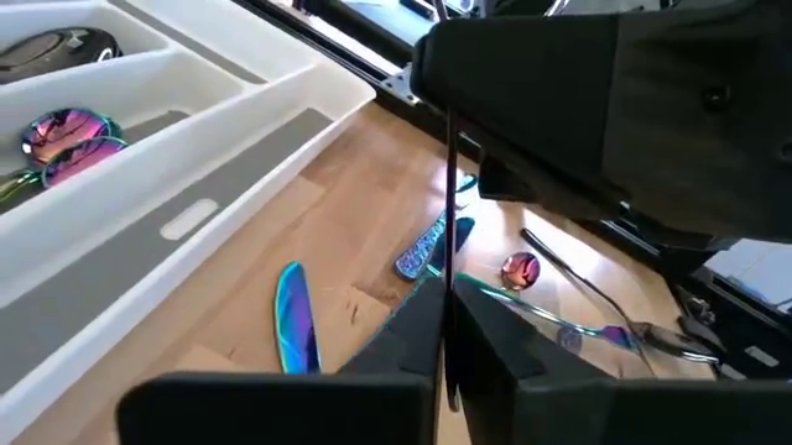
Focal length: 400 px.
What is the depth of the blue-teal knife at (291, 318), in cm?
21.1
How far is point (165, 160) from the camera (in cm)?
21.9
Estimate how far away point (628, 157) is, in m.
0.08
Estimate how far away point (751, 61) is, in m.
0.08
